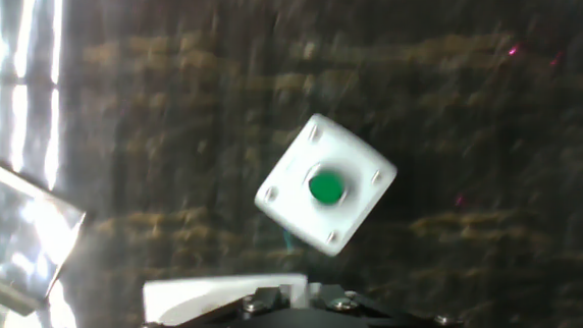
Operator: Pixel x=244, y=36 is how far from the camera? Give it in centimeters. Number only.
Robot: 37.8
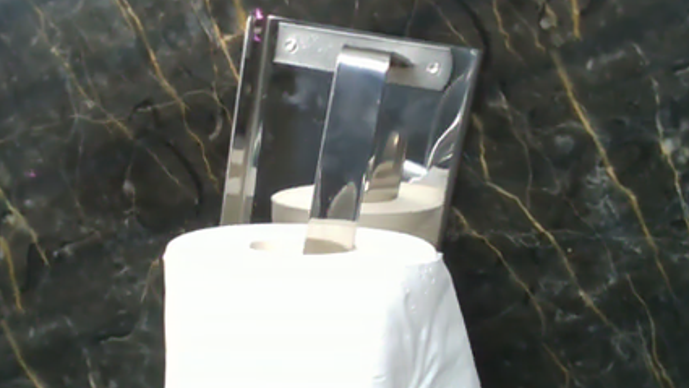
Operator: Pixel x=537, y=268 is how far from the camera? Give it in centimeters. Number only.
Robot: 33.8
